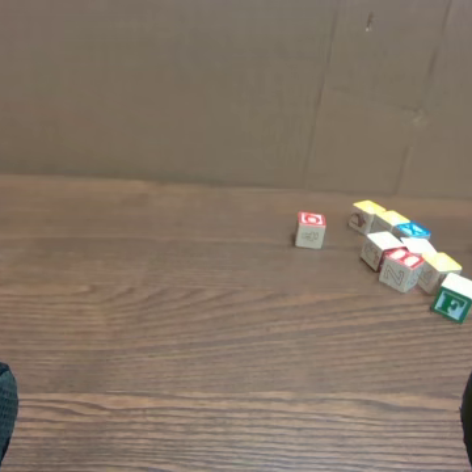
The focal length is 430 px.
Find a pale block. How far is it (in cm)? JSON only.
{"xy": [367, 209], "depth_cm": 51.4}
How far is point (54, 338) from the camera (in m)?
0.330
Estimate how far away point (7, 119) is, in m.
0.560
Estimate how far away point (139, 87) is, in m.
0.548
